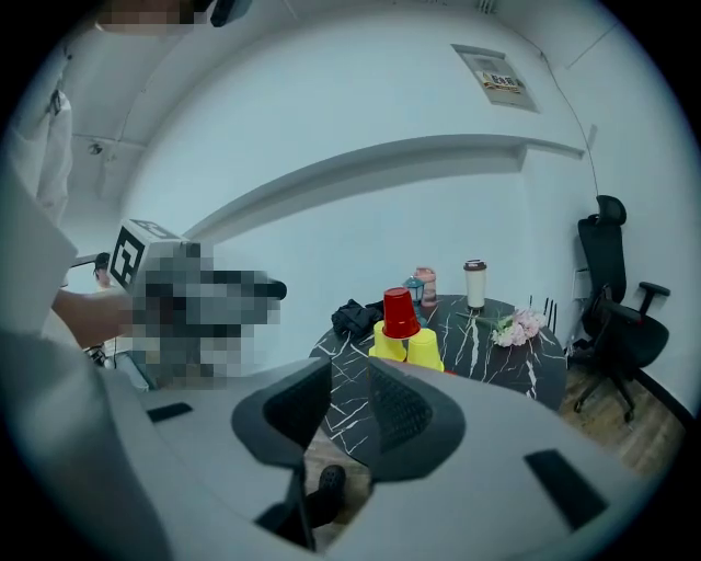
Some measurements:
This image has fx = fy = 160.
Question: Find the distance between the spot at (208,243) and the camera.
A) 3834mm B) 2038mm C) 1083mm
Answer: C

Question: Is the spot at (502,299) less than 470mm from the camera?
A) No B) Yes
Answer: A

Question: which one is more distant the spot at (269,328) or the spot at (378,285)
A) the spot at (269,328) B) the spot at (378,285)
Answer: A

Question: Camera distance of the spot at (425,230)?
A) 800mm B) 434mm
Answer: A

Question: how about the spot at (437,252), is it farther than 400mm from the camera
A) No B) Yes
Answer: B

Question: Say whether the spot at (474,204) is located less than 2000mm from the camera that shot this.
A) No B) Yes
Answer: B

